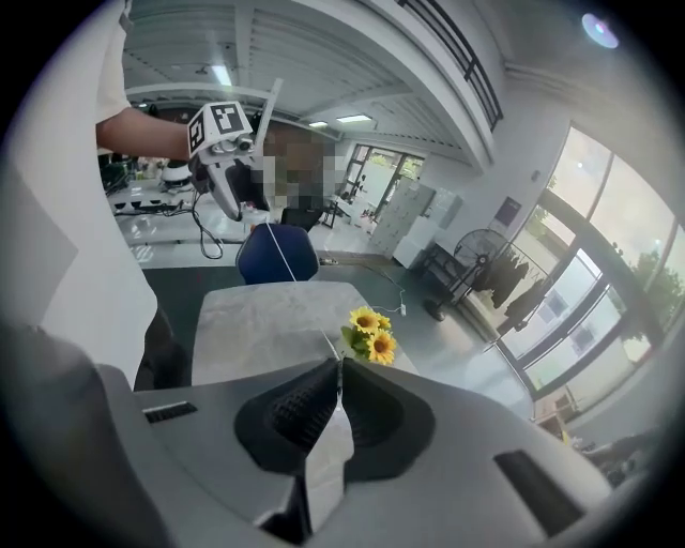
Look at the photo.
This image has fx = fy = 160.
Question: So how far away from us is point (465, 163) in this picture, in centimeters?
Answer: 226.3cm.

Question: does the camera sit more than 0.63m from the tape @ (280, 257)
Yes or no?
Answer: Yes.

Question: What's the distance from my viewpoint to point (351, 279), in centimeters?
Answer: 220.5cm.

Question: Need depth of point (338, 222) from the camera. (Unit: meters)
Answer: 4.537m.

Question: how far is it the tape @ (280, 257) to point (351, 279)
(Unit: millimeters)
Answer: 1441mm.

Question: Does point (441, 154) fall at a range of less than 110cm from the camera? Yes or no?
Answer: No.

